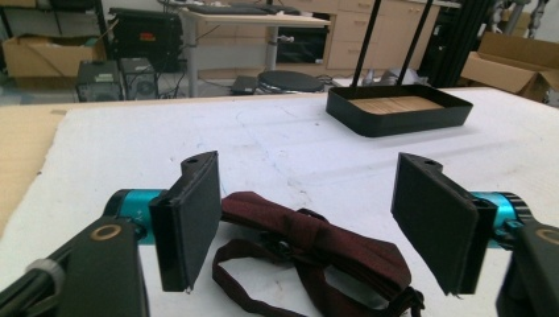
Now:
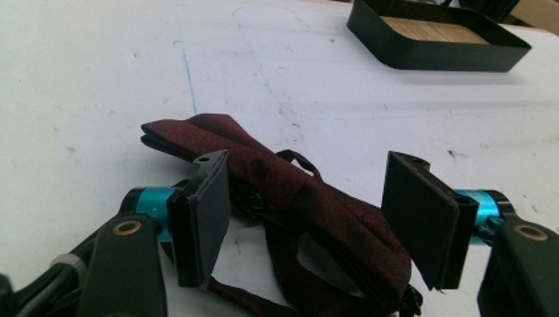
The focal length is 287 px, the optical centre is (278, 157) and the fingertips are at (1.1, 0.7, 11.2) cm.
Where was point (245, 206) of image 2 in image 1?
[279, 251]
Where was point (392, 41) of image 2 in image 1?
[363, 118]
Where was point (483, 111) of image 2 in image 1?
[449, 159]
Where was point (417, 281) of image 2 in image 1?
[431, 287]
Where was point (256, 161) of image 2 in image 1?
[283, 217]
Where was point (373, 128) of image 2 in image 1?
[363, 185]
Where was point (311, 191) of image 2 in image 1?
[325, 230]
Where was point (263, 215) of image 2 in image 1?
[293, 256]
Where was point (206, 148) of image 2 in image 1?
[247, 212]
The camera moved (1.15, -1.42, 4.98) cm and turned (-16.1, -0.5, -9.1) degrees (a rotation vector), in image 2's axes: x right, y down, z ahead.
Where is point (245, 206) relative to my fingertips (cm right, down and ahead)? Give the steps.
Match in image 1: (279, 251)
Lens distortion: small
Corrected for the turn = (279, 251) rotated by (16.1, 0.5, 9.1) degrees = (273, 167)
Shift in y = 167 - 206 = -39 px
Pixels from centre = 167 - 157 = 10 px
Depth = (focal length × move down - pixels from centre × move ahead) / shift = (287 × (-1.42) - 10 × 4.98) / (-39) = (-407.54 - 49.8) / (-39) = -457.34 / (-39) = 11.7 cm
Right of the camera = (x - centre x) × depth / focal length = (245 - 278) × 11.7 / 287 = -1.3 cm
Down from the camera = (y - centre y) × depth / focal length = (206 - 157) × 11.7 / 287 = 2.0 cm
From the fingertips = (right, down, depth) - fingertips = (-1.3, 2.0, 11.7) - (1.1, 0.7, 11.2) = (-2.4, 1.3, 0.5) cm
Between the fingers? maybe
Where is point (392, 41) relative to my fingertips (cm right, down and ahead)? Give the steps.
Match in image 1: (363, 118)
Lens distortion: small
Corrected for the turn = (363, 118) rotated by (16.1, 0.5, 9.1) degrees = (385, 46)
Shift in x = 385 - 392 = -7 px, too small to triangulate
Depth by eye ≈ 25.8 cm
Right of the camera ≈ 10.4 cm
Down from the camera ≈ -10.5 cm
From the fingertips = (right, down, depth) - fingertips = (10.4, -10.5, 25.8) - (1.1, 0.7, 11.2) = (9.3, -11.2, 14.6) cm
Between the fingers? no
